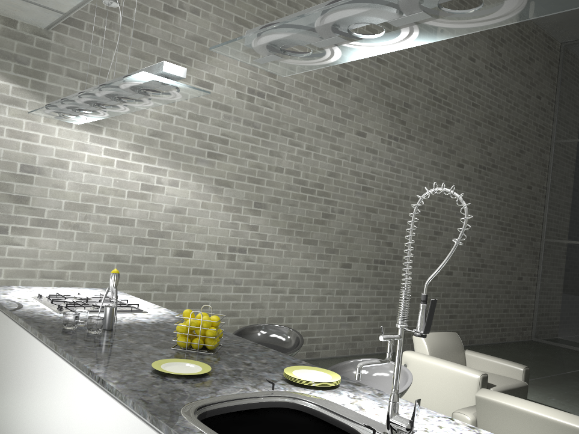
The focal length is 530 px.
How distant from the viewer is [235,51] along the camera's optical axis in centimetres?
157

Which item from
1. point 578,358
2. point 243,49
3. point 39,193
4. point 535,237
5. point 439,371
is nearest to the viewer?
point 243,49

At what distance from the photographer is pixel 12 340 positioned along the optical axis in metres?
2.58

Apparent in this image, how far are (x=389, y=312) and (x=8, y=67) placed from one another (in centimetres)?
563

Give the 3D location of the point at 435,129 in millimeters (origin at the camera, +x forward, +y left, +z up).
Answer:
(8138, -2216, 1332)

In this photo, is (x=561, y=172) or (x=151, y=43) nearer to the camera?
(x=151, y=43)

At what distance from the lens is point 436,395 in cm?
482

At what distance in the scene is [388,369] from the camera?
2749 millimetres

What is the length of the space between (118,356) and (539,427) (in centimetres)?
239

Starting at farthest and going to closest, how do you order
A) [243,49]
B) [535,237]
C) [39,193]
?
[535,237] > [39,193] > [243,49]

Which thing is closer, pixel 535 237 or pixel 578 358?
pixel 578 358

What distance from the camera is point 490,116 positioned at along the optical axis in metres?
9.17

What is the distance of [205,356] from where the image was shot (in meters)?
2.20

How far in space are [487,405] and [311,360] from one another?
357 cm

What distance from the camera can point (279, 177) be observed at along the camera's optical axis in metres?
6.18

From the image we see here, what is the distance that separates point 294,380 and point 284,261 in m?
4.35

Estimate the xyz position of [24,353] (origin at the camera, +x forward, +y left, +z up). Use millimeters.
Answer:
(2406, 1199, -617)

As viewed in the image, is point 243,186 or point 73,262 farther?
point 243,186

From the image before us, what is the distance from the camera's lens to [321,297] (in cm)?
673

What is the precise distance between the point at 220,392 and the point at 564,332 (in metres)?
10.1

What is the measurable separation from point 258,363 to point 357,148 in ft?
17.0

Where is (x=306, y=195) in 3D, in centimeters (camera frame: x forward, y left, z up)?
(648, -20, 26)

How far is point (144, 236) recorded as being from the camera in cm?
513
